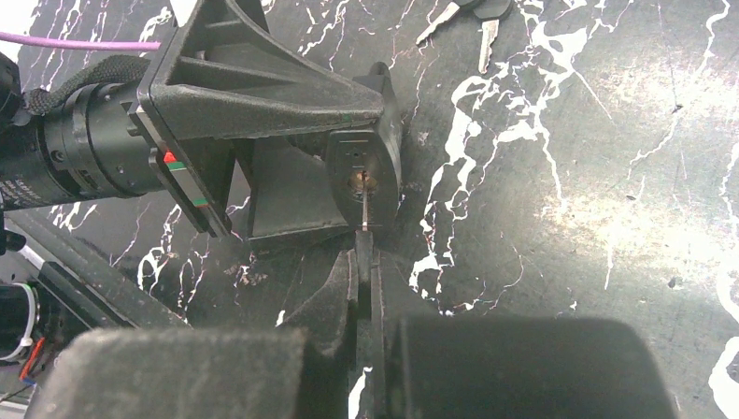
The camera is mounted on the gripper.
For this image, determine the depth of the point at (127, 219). In camera coordinates, the point at (127, 219) has a depth of 33.9 cm.
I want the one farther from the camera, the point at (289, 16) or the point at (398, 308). Ranking the point at (289, 16) and the point at (398, 308) by depth, the farther comes out as the point at (289, 16).
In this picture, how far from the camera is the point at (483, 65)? Measured from the camera, the point at (483, 65) is 22.4 cm away.
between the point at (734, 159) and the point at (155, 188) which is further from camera Of the point at (734, 159) and the point at (155, 188), the more remote from the camera is the point at (155, 188).
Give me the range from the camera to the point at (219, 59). The point at (219, 59) is at a depth of 17.4 cm.
